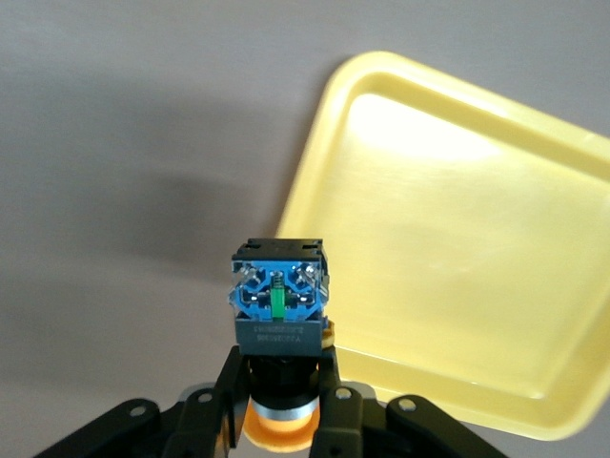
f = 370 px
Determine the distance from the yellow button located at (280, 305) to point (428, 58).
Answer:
about 22.7 centimeters
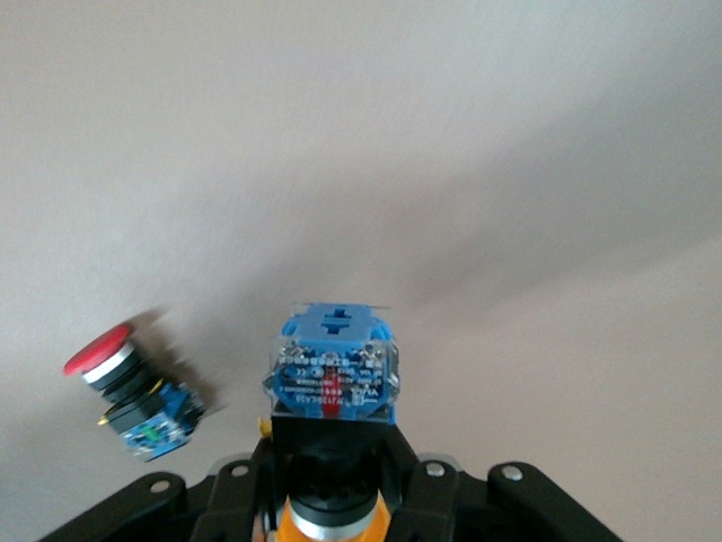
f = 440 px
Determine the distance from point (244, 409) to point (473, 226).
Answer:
about 17.9 centimeters
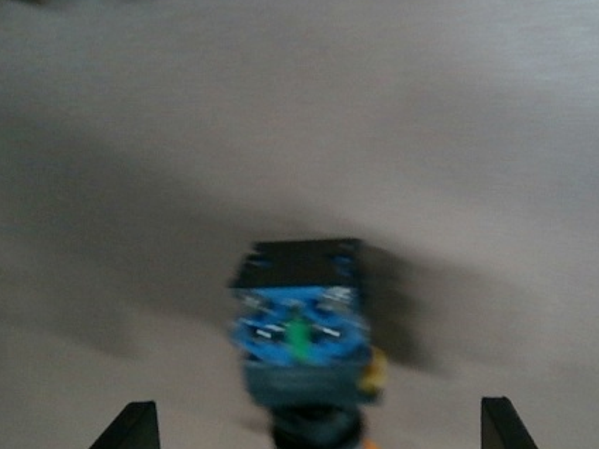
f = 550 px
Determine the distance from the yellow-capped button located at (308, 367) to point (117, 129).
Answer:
about 8.6 centimeters
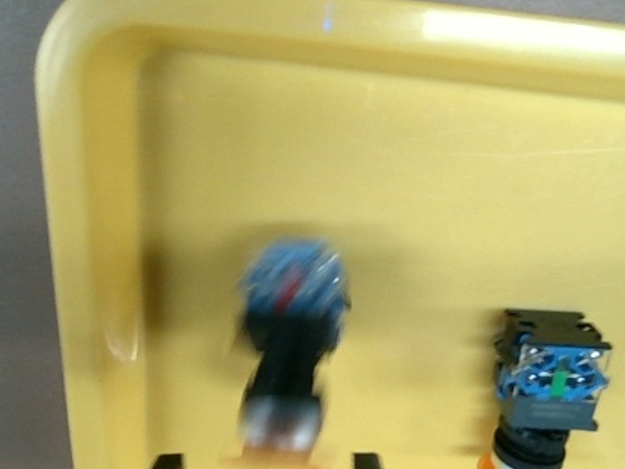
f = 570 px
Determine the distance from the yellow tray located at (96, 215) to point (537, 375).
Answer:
about 17.5 centimeters
